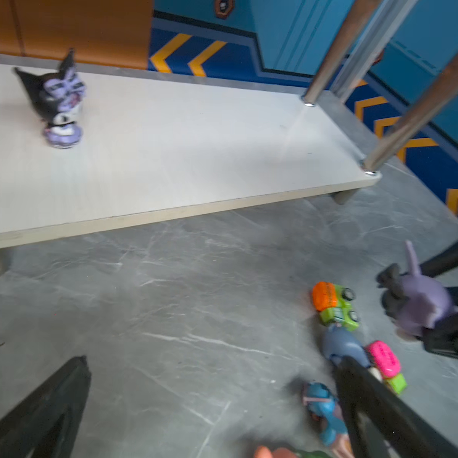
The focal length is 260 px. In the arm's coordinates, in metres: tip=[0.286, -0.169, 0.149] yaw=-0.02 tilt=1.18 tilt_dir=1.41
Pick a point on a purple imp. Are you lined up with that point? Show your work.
Purple imp: pixel (418, 305)
Where the gripper would land, going straight down: (153, 414)
Offset right in the picture ≈ 0.122 m
Offset up in the picture ≈ 0.036 m
Picture right, in the arm's axes = (cos(yaw), sin(yaw)) = (cos(-0.02), sin(-0.02)) = (1.000, -0.020)
Picture up, in the arm's axes = (-sin(yaw), cos(yaw)) = (0.020, 1.000)
Move = offset right * picture right + offset up * picture up = 0.122 * (1.000, -0.020) + 0.036 * (0.020, 1.000) = (0.123, 0.034) m
Target = tip + move = (0.286, -0.169) + (0.123, 0.034) = (0.409, -0.135) m
Length of the move = sqrt(0.123^2 + 0.034^2) = 0.128 m
Lined up (within 0.02 m)? 0.128 >= 0.02, so no
